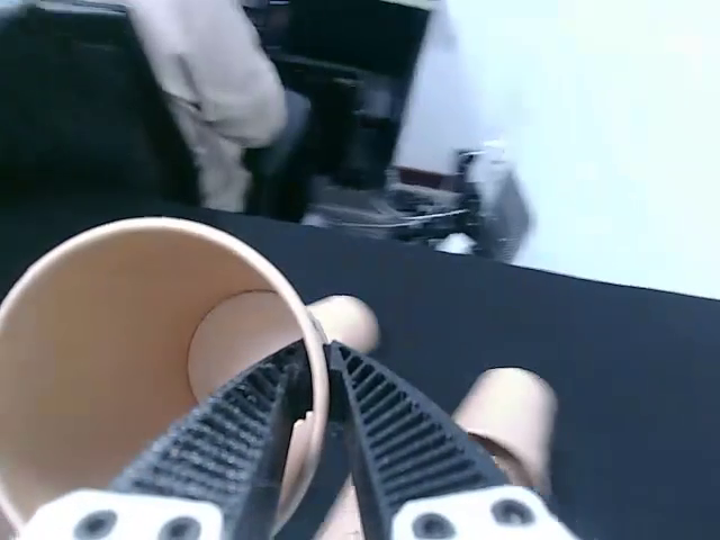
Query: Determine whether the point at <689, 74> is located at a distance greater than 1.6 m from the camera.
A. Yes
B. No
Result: B. No
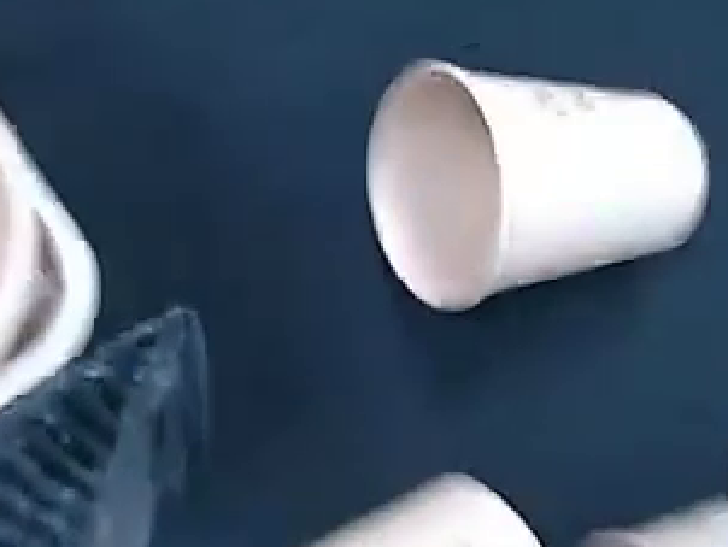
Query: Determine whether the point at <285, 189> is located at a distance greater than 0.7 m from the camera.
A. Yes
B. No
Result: B. No
